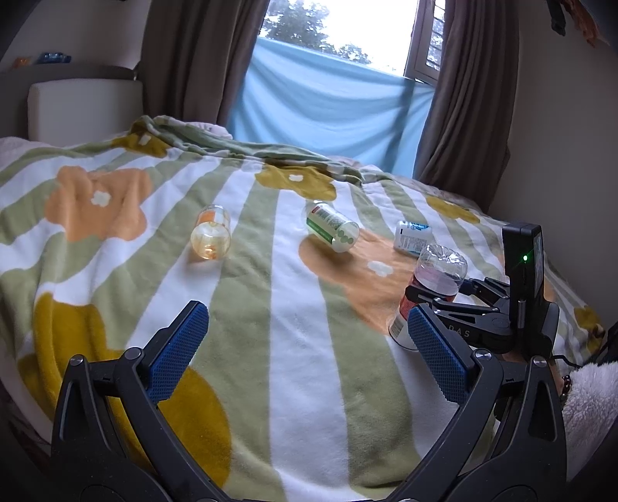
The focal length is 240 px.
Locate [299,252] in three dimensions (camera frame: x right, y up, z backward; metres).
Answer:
(-0.015, -0.024, -0.395)

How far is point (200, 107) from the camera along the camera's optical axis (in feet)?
2.855

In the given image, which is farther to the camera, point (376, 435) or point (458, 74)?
point (458, 74)

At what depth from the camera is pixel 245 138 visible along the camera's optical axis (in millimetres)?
1168

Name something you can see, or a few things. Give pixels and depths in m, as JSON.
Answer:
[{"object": "flowered striped blanket", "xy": [271, 347], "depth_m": 0.219}]

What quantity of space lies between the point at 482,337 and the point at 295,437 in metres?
0.169

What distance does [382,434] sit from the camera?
0.497ft

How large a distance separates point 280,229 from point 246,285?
0.587 feet

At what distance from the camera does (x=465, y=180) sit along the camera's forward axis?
117.8cm

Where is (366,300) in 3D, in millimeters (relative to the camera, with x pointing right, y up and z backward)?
(81, -87, -318)

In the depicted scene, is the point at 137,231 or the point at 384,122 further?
the point at 384,122

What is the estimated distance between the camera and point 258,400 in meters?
0.164

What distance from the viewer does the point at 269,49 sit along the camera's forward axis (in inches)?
36.49

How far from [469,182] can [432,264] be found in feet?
4.339

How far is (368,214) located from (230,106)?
866 millimetres

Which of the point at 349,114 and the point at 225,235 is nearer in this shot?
the point at 225,235

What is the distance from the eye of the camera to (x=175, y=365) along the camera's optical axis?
0.241 ft

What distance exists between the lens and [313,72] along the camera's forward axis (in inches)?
40.26
